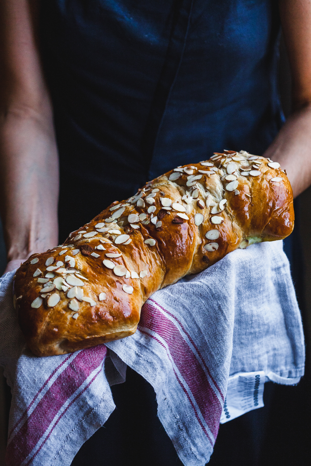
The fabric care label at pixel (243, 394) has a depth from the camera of 51.9 centimetres.
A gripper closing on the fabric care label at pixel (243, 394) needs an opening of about 4.3 centimetres.
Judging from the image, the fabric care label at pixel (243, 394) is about 7.0 centimetres long.
